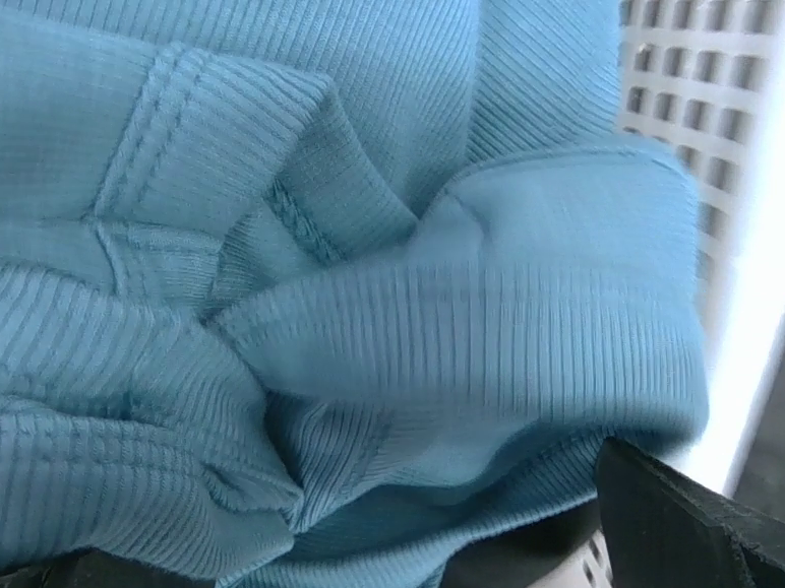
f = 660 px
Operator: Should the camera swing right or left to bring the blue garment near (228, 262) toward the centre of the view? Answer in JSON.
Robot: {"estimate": "left"}
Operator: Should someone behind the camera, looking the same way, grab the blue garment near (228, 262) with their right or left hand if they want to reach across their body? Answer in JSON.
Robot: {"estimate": "right"}
